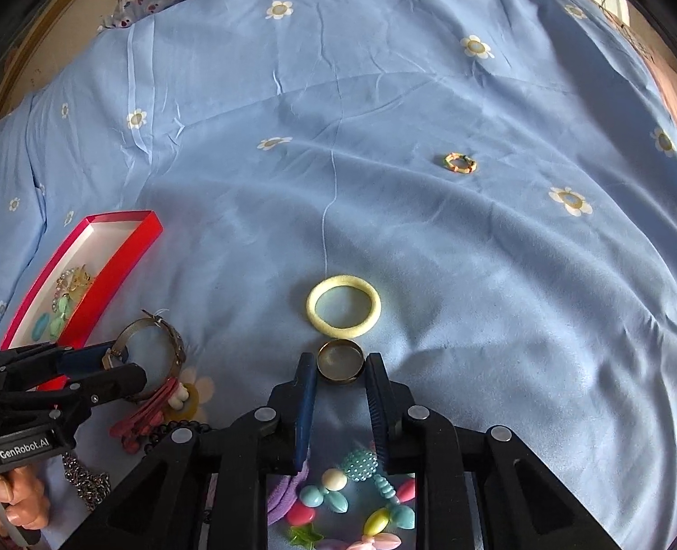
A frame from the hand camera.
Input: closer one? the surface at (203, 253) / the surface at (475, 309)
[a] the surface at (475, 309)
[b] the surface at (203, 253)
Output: a
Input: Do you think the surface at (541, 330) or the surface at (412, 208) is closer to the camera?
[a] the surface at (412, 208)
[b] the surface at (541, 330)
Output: b
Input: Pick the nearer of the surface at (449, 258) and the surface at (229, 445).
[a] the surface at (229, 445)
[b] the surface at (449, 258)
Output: a
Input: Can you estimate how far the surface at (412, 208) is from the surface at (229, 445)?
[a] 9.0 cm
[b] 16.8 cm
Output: b
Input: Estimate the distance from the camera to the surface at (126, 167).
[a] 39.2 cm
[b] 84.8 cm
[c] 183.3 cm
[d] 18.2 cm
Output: a
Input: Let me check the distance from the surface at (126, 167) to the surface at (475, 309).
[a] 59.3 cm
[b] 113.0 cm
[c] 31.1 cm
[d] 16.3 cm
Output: a
